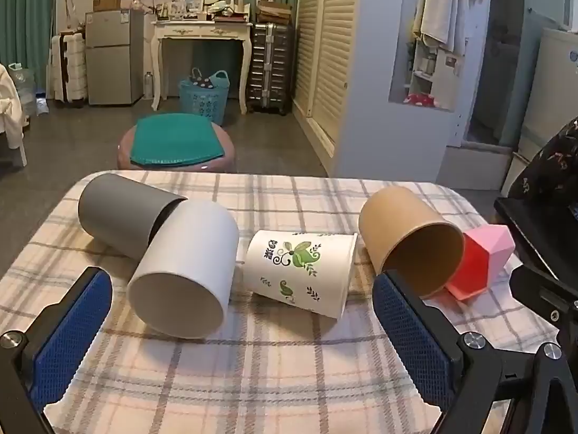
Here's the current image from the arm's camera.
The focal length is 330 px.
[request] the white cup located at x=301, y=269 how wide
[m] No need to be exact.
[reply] 0.06 m
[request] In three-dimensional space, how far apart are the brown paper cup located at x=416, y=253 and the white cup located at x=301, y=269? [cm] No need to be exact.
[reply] 15 cm
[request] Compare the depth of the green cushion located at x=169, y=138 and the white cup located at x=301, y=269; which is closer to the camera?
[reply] the white cup
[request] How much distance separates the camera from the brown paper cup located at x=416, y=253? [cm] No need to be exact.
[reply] 29 cm
